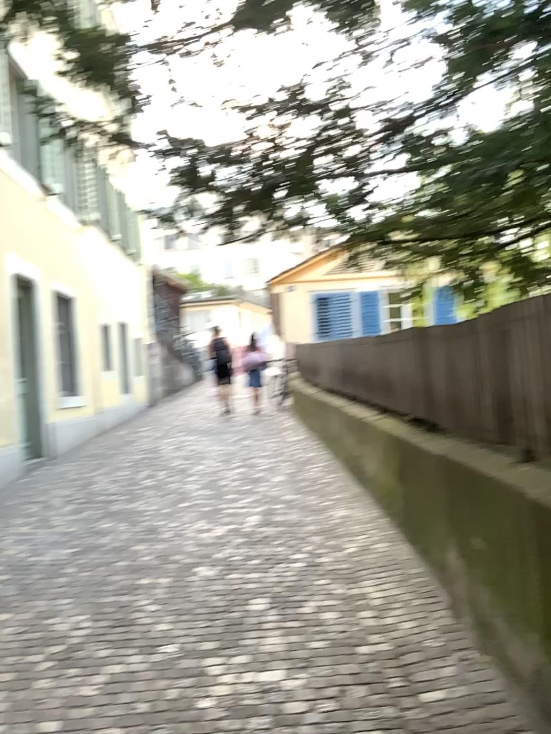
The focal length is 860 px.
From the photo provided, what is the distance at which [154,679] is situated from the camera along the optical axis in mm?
3538

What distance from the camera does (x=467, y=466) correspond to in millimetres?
3765

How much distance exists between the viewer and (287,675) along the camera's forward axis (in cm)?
353

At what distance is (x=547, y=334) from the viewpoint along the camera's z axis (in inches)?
119

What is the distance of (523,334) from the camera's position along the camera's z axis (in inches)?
129

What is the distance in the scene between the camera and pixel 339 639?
12.8 feet

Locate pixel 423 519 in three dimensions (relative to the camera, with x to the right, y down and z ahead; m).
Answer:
(0.86, 0.88, 4.92)

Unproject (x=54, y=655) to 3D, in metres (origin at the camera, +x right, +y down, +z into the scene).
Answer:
(-0.98, 1.29, 3.84)

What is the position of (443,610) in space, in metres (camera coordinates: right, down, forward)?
(0.83, 1.21, 4.17)

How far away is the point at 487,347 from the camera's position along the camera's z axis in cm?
381

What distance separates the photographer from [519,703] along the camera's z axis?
3.07 metres

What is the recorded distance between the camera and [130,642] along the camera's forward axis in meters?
3.96
